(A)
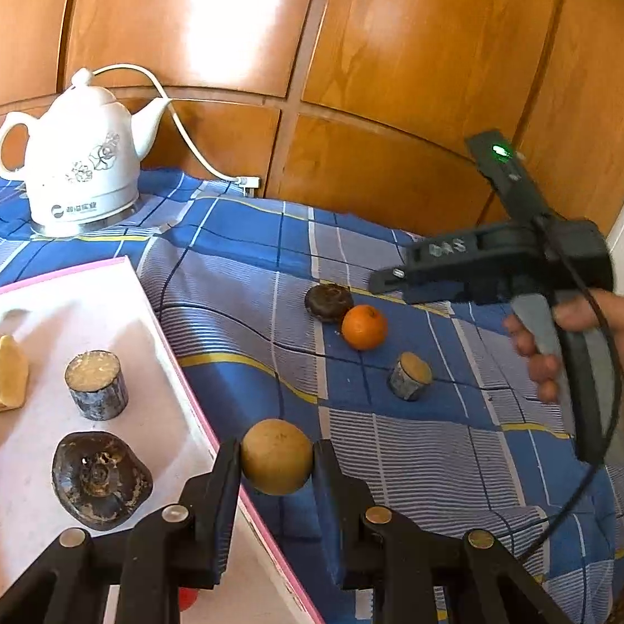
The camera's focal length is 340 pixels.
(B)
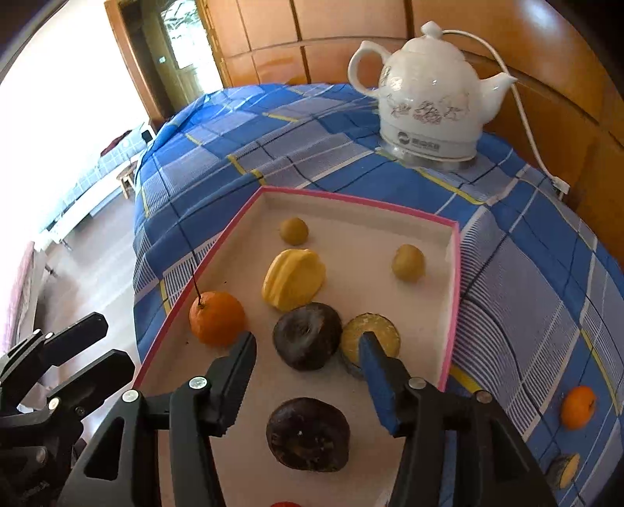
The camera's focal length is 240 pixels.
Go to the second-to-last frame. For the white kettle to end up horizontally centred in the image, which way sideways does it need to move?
right

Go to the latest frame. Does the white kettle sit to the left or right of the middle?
right

